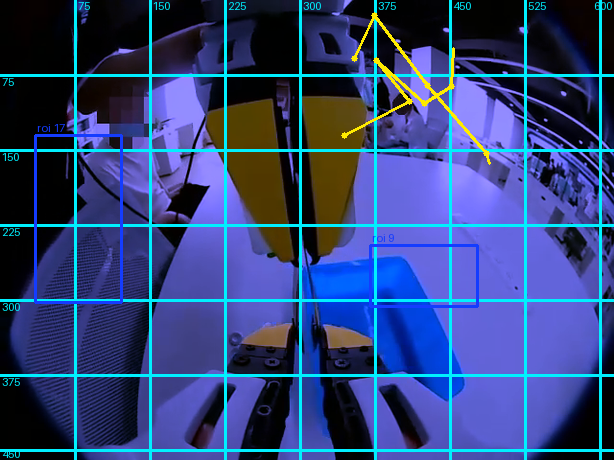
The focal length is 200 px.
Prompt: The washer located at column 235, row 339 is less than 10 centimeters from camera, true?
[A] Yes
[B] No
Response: [B] No

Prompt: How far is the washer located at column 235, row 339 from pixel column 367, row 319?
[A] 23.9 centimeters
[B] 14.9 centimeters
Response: [B] 14.9 centimeters

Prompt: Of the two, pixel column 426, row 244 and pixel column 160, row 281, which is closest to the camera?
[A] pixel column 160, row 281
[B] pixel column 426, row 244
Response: [A] pixel column 160, row 281

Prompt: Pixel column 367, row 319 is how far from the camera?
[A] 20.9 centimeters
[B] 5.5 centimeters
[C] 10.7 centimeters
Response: [A] 20.9 centimeters

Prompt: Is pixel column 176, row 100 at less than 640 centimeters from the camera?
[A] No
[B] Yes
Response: [B] Yes

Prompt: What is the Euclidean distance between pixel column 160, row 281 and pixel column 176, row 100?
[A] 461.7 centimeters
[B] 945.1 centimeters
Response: [A] 461.7 centimeters

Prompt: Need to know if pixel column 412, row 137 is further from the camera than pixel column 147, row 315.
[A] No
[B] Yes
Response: [B] Yes

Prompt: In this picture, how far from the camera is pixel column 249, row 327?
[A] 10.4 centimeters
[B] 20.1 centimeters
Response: [B] 20.1 centimeters

